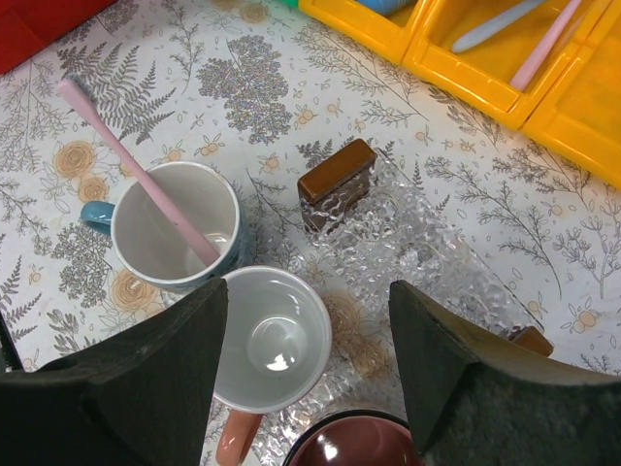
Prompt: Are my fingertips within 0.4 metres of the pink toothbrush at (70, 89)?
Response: Yes

